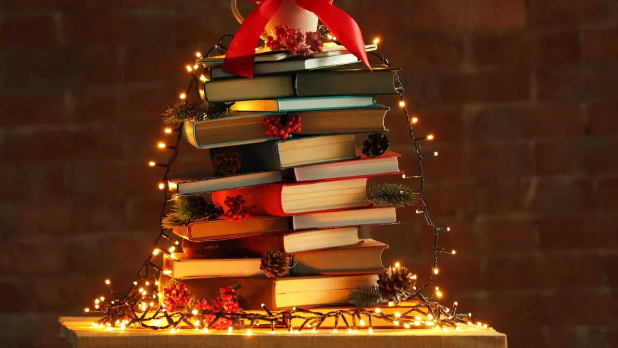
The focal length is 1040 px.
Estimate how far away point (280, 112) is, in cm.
136.5
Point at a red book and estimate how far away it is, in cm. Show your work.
Location: (301, 196)
Endpoints: (212, 200), (366, 194)
Span in pixels = √((366 - 212)² + (200 - 194)²) = 154 px
Real span ≈ 20.6 cm
Distance from the camera = focal length × real span / span in pixels = 1040 × 20.6 / 154 = 139.1 cm
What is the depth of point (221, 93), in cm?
137.2
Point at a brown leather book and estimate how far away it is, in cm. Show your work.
Location: (279, 290)
Endpoints: (159, 290), (374, 283)
Span in pixels = √((374 - 159)² + (290 - 283)²) = 215 px
Real span ≈ 28.8 cm
Distance from the camera = focal length × real span / span in pixels = 1040 × 28.8 / 215 = 139.3 cm
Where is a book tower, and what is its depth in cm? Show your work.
Location: (287, 184)
Endpoints: (238, 305), (342, 50)
Span in pixels = √((342 - 238)² + (305 - 50)²) = 275 px
Real span ≈ 36.9 cm
Distance from the camera = focal length × real span / span in pixels = 1040 × 36.9 / 275 = 139.5 cm
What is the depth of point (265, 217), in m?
1.403
